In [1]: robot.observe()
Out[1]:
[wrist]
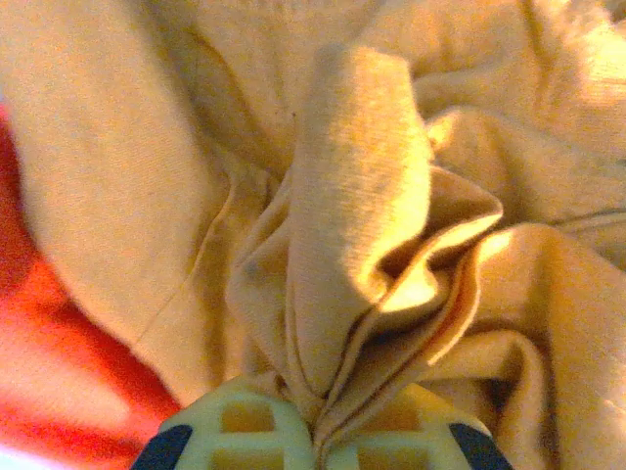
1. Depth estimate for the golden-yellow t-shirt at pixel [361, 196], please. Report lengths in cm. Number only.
6.3
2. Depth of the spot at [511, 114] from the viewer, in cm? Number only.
11.0
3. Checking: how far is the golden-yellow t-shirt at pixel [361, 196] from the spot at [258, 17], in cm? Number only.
8.9
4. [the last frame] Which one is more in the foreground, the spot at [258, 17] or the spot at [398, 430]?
spot at [398, 430]
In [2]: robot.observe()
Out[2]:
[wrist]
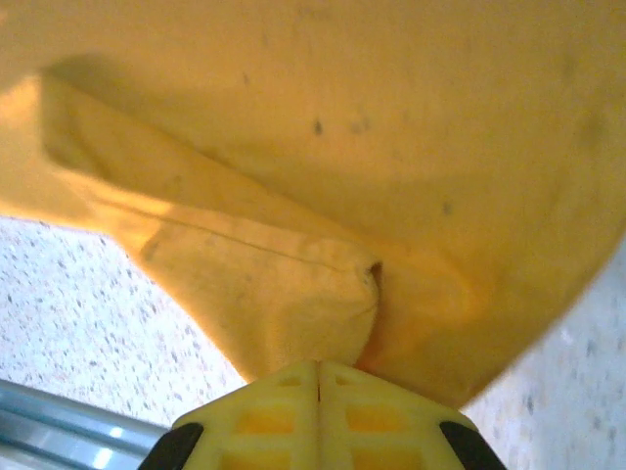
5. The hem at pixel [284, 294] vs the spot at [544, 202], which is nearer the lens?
spot at [544, 202]
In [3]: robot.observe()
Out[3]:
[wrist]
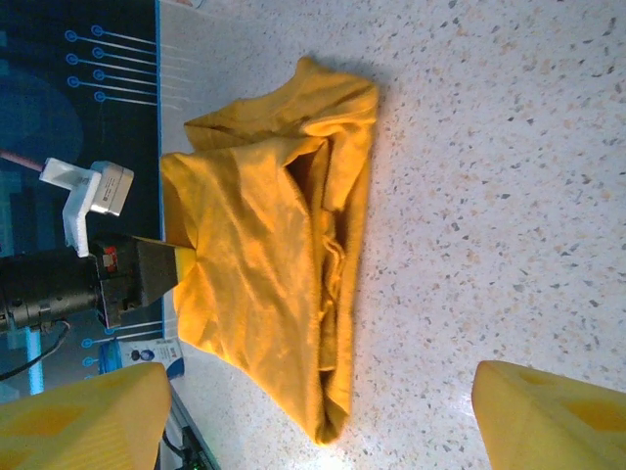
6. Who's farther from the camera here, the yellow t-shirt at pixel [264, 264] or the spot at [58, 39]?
spot at [58, 39]
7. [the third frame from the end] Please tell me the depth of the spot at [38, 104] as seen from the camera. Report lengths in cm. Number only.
10.8
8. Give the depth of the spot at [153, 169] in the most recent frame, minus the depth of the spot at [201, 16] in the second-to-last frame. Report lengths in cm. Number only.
57.8
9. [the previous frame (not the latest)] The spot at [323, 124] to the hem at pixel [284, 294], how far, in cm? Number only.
6.7
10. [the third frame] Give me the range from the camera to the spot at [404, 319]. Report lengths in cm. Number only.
21.4
